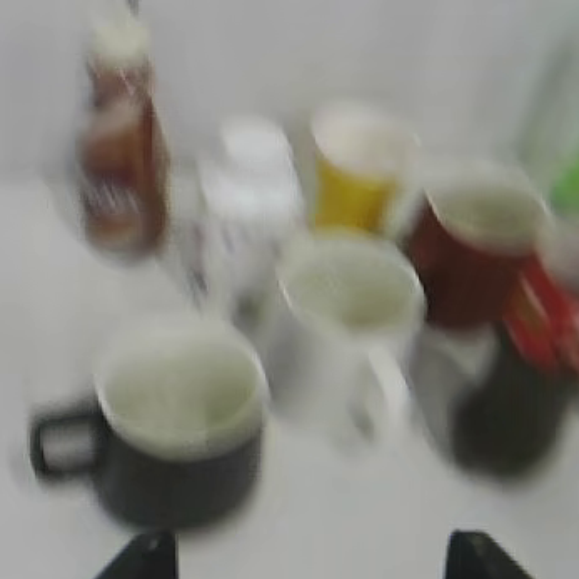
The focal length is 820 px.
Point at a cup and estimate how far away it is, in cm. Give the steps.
Position in the image: (167, 438)
Endpoints: (30, 423), (262, 423)
Size in pixels = 262 − 30 = 232 px
Physical size ≈ 11.6 cm
Depth = focal length × physical size / size in pixels = 820 × 11.6 / 232 = 41.0 cm
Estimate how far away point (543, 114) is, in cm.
67.9
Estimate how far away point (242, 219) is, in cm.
46.9
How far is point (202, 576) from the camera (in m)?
0.42
